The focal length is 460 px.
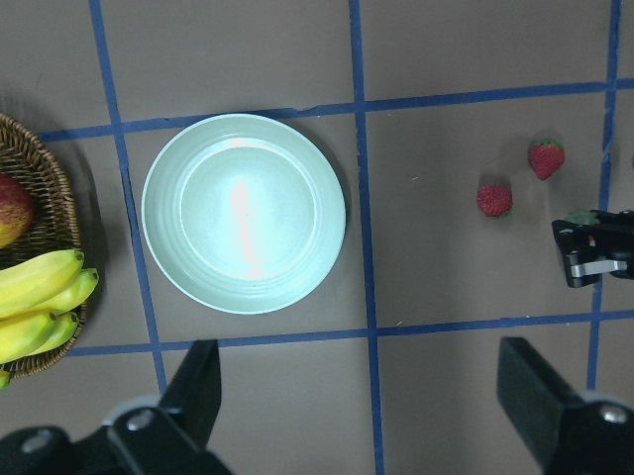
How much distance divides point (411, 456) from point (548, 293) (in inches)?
9.61

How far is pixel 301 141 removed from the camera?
43.3 cm

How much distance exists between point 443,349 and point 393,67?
298mm

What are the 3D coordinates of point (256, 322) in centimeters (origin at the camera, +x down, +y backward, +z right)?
(9.3, -50.0, -7.5)

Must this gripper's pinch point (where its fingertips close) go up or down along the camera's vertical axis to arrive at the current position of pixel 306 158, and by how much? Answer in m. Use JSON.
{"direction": "up", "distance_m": 0.112}

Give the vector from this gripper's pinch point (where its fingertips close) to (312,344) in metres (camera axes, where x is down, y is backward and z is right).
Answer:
(0.080, -0.346, -0.025)

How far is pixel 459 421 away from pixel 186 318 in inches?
12.87

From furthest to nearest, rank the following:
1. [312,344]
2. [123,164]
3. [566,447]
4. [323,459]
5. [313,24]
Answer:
[323,459] > [312,344] > [123,164] > [313,24] > [566,447]

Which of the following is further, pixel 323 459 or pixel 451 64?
pixel 323 459

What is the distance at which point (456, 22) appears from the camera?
426 millimetres

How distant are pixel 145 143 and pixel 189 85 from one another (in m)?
0.073

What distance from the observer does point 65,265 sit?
0.394 m

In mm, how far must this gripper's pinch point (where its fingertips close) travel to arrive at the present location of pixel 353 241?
320

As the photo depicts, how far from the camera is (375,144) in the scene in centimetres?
45.4

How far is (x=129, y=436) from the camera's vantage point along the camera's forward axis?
0.092m

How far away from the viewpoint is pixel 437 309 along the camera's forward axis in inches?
19.45

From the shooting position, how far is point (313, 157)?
43.9 centimetres

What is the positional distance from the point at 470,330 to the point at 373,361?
11.0cm

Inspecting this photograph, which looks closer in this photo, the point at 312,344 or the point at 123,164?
the point at 123,164

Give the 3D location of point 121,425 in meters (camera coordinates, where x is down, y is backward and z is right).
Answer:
(0.039, -0.096, -0.042)

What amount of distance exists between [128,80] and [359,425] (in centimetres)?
43.9

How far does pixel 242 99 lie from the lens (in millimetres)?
445

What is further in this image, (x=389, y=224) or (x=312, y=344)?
(x=312, y=344)

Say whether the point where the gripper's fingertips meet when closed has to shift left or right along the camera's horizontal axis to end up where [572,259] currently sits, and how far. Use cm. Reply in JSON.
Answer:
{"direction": "right", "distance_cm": 17.6}

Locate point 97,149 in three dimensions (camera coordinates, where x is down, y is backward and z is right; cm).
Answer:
(-8.5, -45.8, -22.5)

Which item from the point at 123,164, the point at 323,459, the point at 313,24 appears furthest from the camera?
the point at 323,459

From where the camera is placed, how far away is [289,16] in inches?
16.79
